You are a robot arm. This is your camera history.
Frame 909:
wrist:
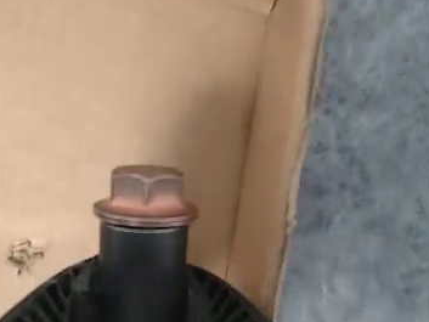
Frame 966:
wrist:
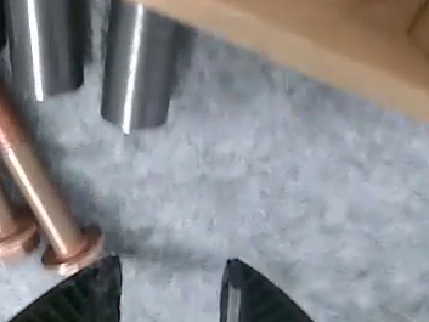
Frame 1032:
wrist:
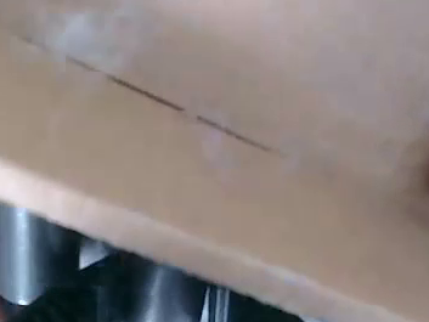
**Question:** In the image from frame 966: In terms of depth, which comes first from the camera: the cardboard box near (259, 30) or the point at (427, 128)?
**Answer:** The cardboard box near (259, 30) is nearer the lens.

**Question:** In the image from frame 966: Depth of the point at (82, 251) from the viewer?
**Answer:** The camera is 163 millimeters from the point at (82, 251).

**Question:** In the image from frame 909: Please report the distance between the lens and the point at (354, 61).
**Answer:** 156 millimeters, roughly.

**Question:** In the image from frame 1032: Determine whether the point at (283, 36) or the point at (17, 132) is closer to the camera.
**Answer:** Looks like the point at (17, 132).

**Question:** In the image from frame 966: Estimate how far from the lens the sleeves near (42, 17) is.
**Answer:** I'd estimate 127 millimeters.

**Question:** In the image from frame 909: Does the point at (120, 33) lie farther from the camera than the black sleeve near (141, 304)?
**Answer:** Yes

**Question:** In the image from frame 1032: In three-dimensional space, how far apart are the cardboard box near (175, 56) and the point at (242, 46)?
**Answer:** Approximately 13 millimeters.

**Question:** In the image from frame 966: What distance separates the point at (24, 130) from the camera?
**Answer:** 154 millimeters.

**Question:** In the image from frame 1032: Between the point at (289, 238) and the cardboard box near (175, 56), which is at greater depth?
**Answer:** It's the cardboard box near (175, 56).

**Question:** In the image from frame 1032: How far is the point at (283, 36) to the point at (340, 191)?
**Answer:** Roughly 32 millimeters.

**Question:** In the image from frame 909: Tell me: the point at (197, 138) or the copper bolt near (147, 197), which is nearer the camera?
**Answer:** Pretty sure it's the copper bolt near (147, 197).

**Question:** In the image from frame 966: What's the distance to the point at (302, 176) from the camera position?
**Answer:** The camera is 170 millimeters from the point at (302, 176).

